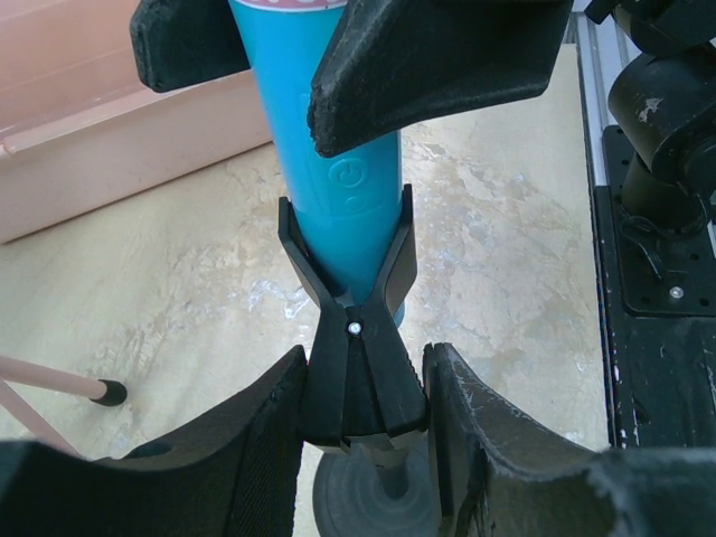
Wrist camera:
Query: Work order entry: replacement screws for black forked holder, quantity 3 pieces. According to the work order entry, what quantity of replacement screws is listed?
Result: The work order entry lists a quantity of 3 pieces.
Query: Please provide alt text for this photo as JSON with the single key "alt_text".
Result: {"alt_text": "Close view of black gripper parts around a blue cylindrical object above a beige surface, with a pale pink object at the upper left and black equipment at the right."}
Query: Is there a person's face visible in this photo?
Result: No, there is not.
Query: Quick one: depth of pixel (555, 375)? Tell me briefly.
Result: Depth: 33.7 centimetres.
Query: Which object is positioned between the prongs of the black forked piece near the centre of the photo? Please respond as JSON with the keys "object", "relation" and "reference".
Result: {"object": "blue cylindrical object", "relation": "between the prongs of", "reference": "black forked piece"}
